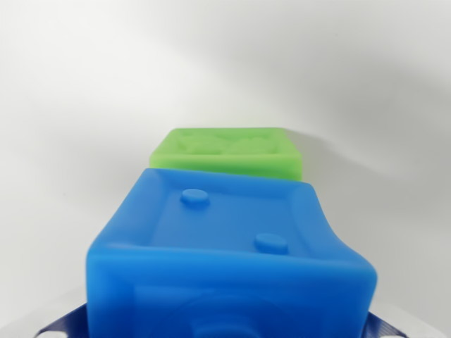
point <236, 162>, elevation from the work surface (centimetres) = 5.1
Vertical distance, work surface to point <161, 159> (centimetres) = 5.1
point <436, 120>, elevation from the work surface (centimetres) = 0.0
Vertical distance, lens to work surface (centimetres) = 17.3
